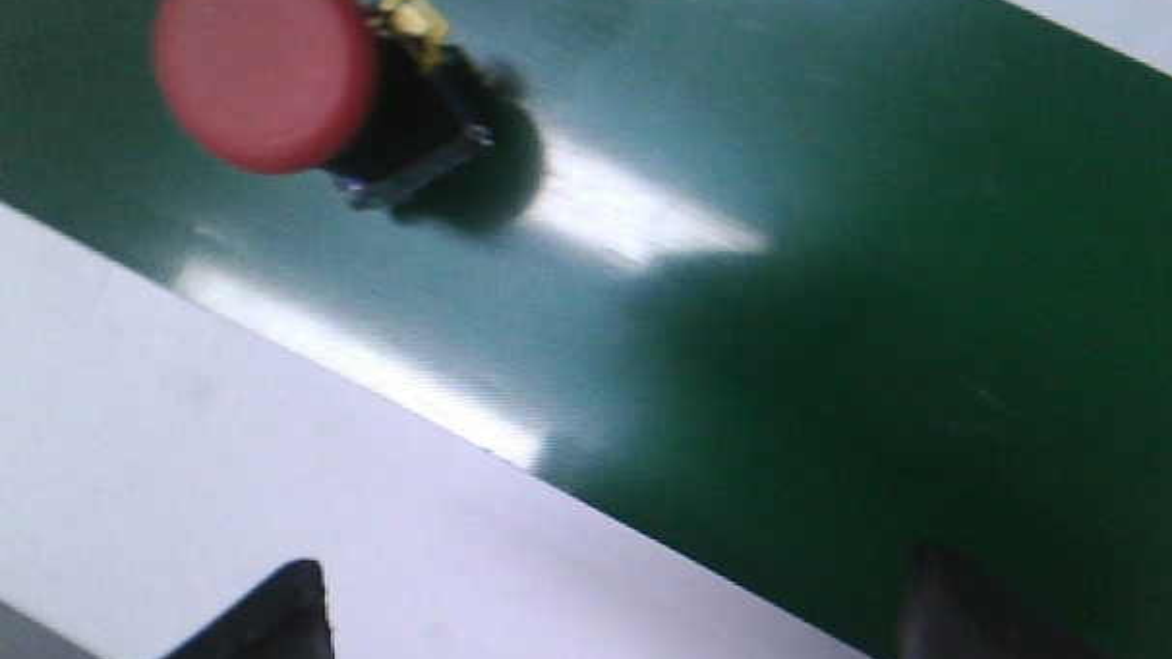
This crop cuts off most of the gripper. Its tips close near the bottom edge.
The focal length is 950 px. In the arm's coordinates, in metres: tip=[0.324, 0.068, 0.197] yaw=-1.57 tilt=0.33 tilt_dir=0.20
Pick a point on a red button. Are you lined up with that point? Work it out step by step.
Red button: at (265, 57)
Where the gripper would land: (664, 482)
Error right in the picture ≈ -0.054 m
Error up in the picture ≈ 0.078 m
Picture right, in the arm's axes = (cos(yaw), sin(yaw)) = (cos(-1.57), sin(-1.57)) = (0.001, -1.000)
Picture up, in the arm's axes = (-sin(yaw), cos(yaw)) = (1.000, 0.001)
Move = error right * picture right + error up * picture up = -0.054 * (0.001, -1.000) + 0.078 * (1.000, 0.001) = (0.078, 0.054) m
Goal = tip + move = (0.324, 0.068) + (0.078, 0.054) = (0.402, 0.122) m
Length of the move = sqrt(0.078^2 + 0.054^2) = 0.095 m
Lined up (within 0.02 m)? 0.095 >= 0.02, so no
